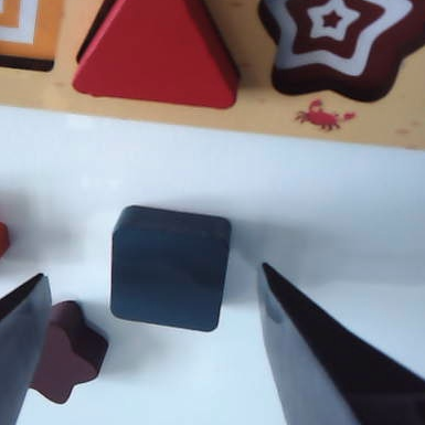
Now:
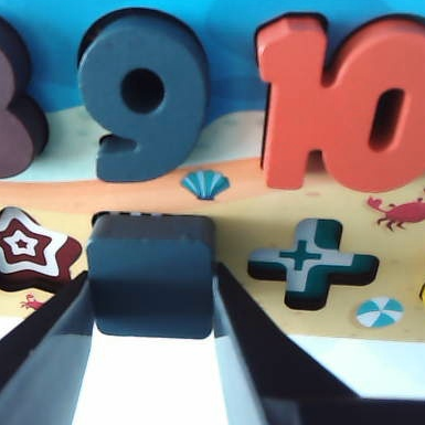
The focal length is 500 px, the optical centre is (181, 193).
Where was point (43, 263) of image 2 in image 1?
[348, 54]
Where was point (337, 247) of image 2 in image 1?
out of view
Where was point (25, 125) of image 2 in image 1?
out of view
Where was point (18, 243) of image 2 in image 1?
[326, 18]
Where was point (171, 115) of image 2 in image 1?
out of view
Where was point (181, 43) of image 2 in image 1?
out of view
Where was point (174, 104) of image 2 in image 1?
out of view
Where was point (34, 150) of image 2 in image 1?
out of view
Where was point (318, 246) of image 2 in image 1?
out of view
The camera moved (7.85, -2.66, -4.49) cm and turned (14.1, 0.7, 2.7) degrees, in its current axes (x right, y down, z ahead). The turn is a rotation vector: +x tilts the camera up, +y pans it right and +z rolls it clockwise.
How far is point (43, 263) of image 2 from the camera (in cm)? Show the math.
Match in image 1: (348, 54)
Lens distortion: small
With the camera's turn undone = (348, 54) rotated by (-14.1, -0.7, -2.7) degrees = (331, 174)
Parallax in x = 331 - 43 = 288 px
Pixels from centre = 331 - 181 = 150 px
Depth = (focal length * move right - pixels from centre * move ahead) / parallax = (500 * 7.85 - 150 * (-4.49)) / 288 = (3925 - (-673.5)) / 288 = 4598.5 / 288 = 16.0 cm
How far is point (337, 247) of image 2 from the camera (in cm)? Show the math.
Match in image 1: out of view, so can't triangulate
Depth ~ 14.6 cm
